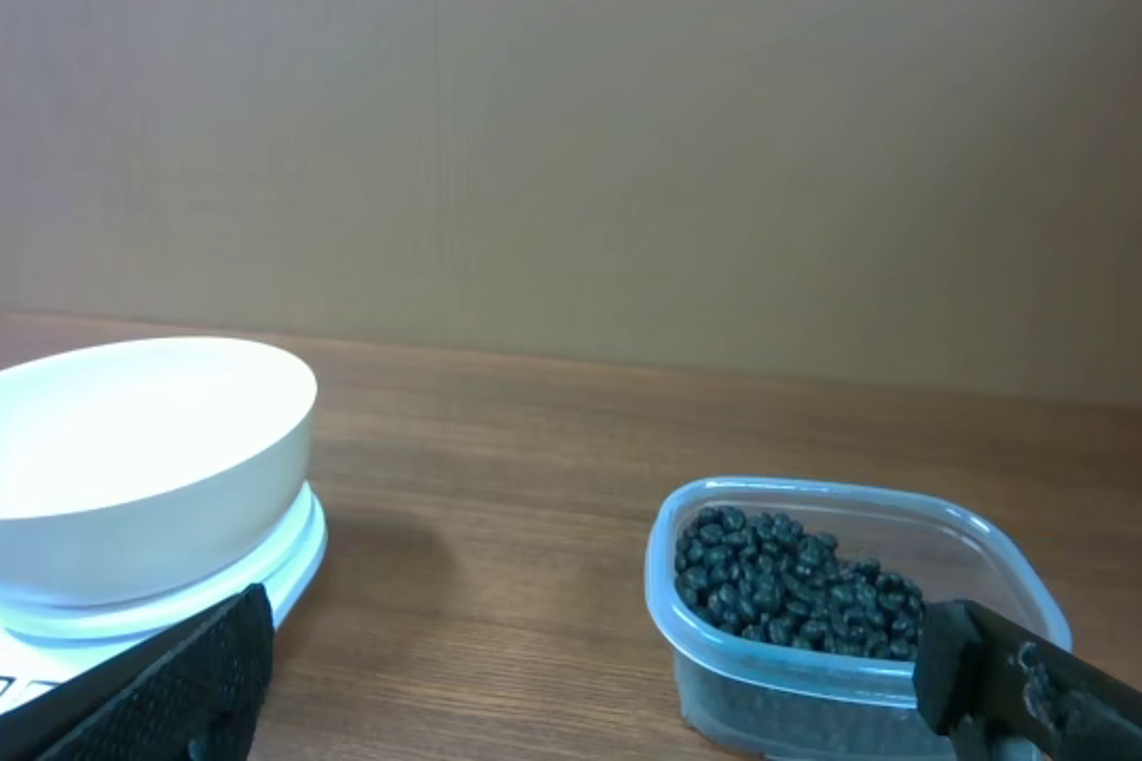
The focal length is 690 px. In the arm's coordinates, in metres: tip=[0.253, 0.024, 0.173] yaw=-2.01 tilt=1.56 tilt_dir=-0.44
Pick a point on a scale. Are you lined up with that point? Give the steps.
Scale: pixel (13, 645)
Going straight down, the gripper lands: below the picture
Gap right in the picture ≈ -0.240 m
Gap up in the picture ≈ 0.136 m
Picture right, in the arm's axes = (cos(yaw), sin(yaw)) = (cos(-2.01), sin(-2.01)) = (-0.425, -0.905)
Picture up, in the arm's axes = (-sin(yaw), cos(yaw)) = (0.905, -0.425)
Move = gap right × picture right + gap up × picture up = -0.240 × (-0.425, -0.905) + 0.136 × (0.905, -0.425) = (0.225, 0.159) m
New position = tip + move = (0.253, 0.024) + (0.225, 0.159) = (0.478, 0.183) m
Distance to move = √(0.225² + 0.159²) = 0.276 m
Lined up (within 0.02 m)? 0.276 ≥ 0.02, so no
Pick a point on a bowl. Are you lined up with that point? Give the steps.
Bowl: pixel (121, 447)
Going straight down, the gripper lands: below the picture
Gap right in the picture ≈ -0.258 m
Gap up in the picture ≈ 0.242 m
Picture right, in the arm's axes = (cos(yaw), sin(yaw)) = (cos(-2.01), sin(-2.01)) = (-0.425, -0.905)
Picture up, in the arm's axes = (-sin(yaw), cos(yaw)) = (0.905, -0.425)
Move = gap right × picture right + gap up × picture up = -0.258 × (-0.425, -0.905) + 0.242 × (0.905, -0.425) = (0.329, 0.131) m
New position = tip + move = (0.253, 0.024) + (0.329, 0.131) = (0.582, 0.155) m
Distance to move = √(0.329² + 0.131²) = 0.354 m
Lined up (within 0.02 m)? 0.354 ≥ 0.02, so no
